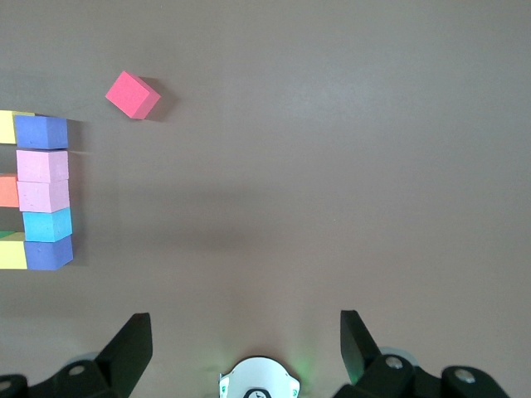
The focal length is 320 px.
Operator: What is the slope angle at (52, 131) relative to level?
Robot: 90 degrees.
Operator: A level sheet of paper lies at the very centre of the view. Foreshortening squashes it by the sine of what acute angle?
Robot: 78 degrees.
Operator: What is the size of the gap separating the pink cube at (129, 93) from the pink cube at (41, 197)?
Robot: 20.2 cm.
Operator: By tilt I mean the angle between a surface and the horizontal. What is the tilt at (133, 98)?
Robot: 0 degrees.
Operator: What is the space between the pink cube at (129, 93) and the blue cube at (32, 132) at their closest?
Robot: 11.9 cm.
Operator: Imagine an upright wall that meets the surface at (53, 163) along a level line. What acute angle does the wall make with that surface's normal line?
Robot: 90 degrees.
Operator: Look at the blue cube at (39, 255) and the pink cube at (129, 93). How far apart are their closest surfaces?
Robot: 30.1 cm.
